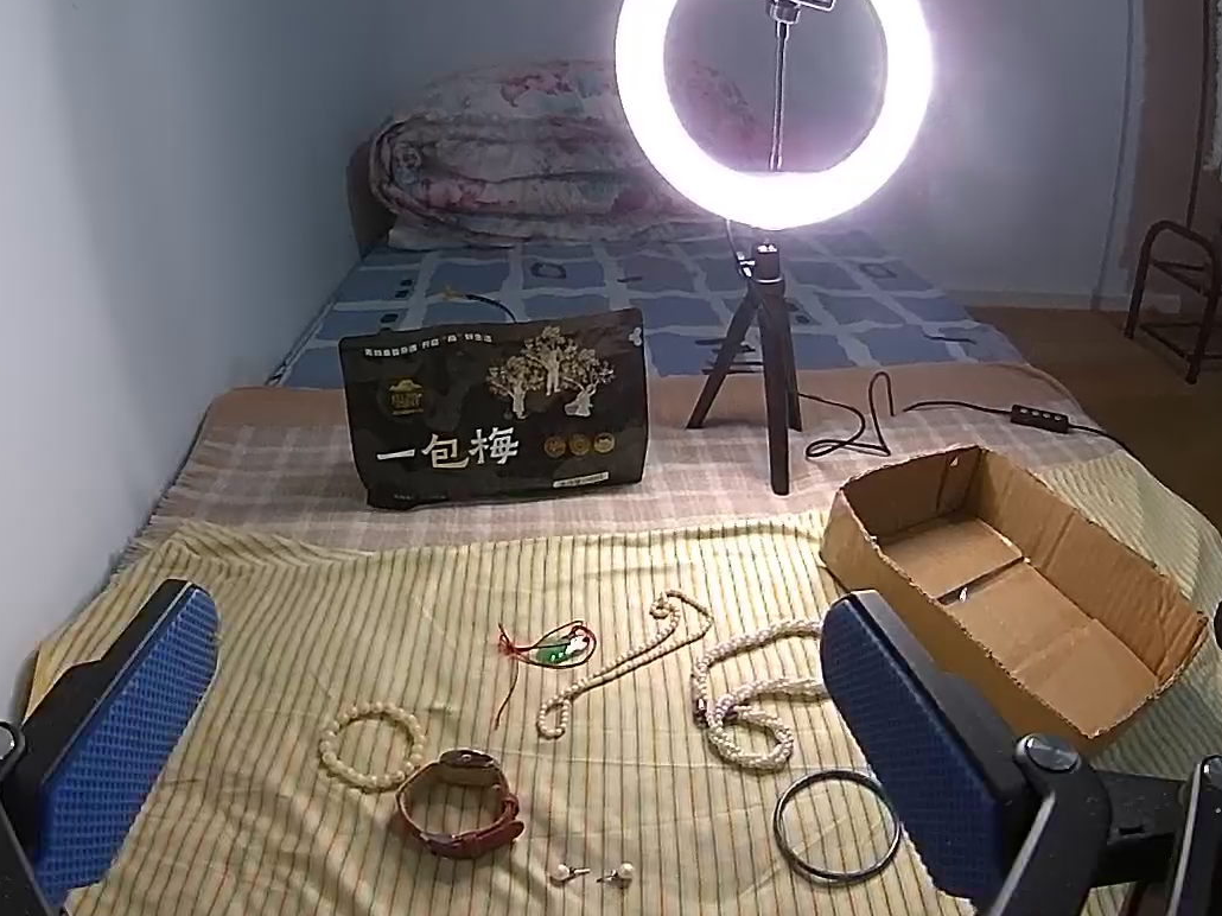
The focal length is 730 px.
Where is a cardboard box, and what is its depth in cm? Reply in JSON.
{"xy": [1013, 590], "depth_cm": 42.4}
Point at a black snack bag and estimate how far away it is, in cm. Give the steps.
Position in the image: (532, 408)
Endpoints: (349, 424), (645, 396)
Size in pixels = √((645 − 349)² + (424 − 396)²) = 297 px
Real size ≈ 23.5 cm
Distance = focal length × real size ÷ size in pixels = 730 × 23.5 ÷ 297 = 57.8 cm
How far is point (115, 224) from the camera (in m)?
0.542
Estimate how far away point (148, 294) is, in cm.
60.3
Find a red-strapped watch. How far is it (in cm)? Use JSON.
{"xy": [465, 767], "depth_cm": 34.2}
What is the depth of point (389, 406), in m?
0.562
